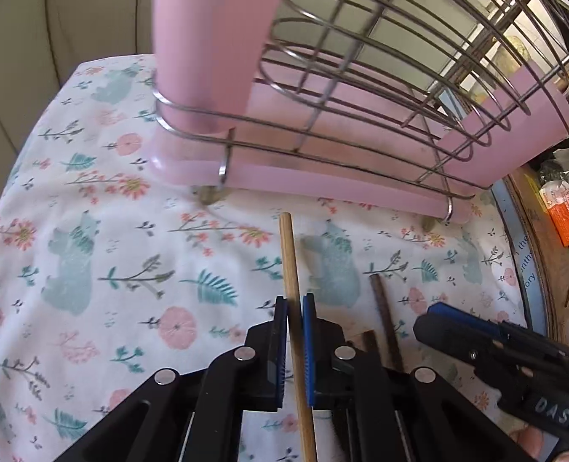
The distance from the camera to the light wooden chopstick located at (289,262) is 14 cm.
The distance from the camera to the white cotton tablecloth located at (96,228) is 13 cm.
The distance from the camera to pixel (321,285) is 15 cm.
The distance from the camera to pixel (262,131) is 14 cm.
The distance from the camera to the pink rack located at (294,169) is 14 cm.
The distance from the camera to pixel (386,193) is 16 cm.
